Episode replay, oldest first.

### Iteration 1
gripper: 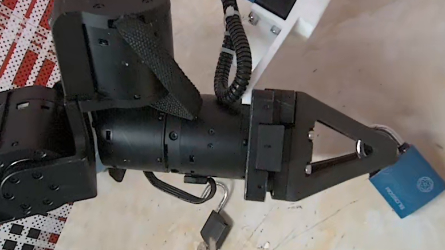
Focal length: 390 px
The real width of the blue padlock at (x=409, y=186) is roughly 1.5 inches.

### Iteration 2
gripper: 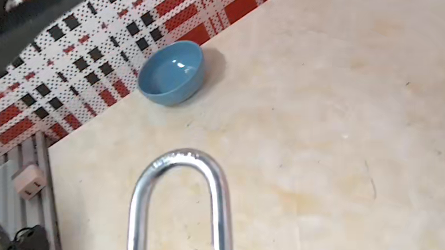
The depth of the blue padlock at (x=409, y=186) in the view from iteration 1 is 10.4 inches.
